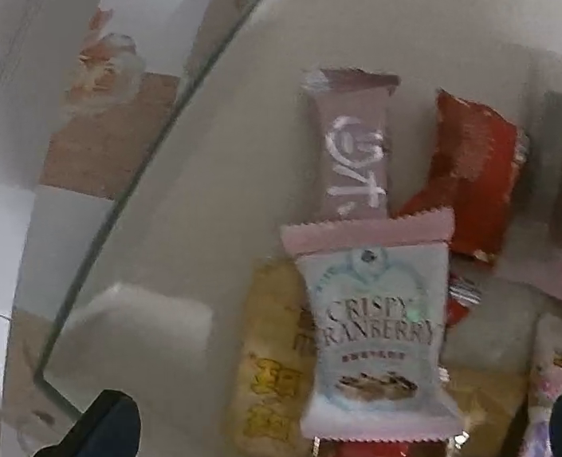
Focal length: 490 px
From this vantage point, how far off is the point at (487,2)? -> Roughly 19.9 cm.
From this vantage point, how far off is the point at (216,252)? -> Roughly 20.2 cm.
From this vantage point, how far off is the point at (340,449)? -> Roughly 17.1 cm.
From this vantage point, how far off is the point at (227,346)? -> Roughly 19.6 cm.
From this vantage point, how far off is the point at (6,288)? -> Roughly 85.6 cm.
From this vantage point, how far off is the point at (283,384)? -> Roughly 18.0 cm.
